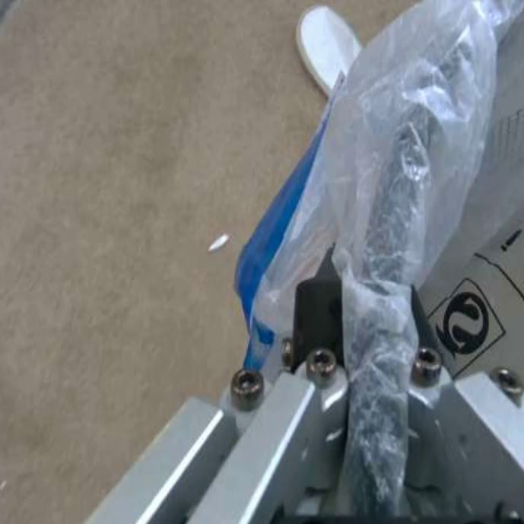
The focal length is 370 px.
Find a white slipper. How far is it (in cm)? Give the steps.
Location: (330, 46)
Edges: (303, 62), (351, 28)
Size in the image = sqrt((351 - 303)^2 + (62 - 28)^2) = 59 px
Physical size: about 9.4 cm
Depth = focal length * physical size / size in the image = 370 * 9.4 / 59 = 58.9 cm
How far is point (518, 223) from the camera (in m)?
0.226
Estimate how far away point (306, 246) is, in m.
0.154
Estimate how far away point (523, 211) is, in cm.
22.1
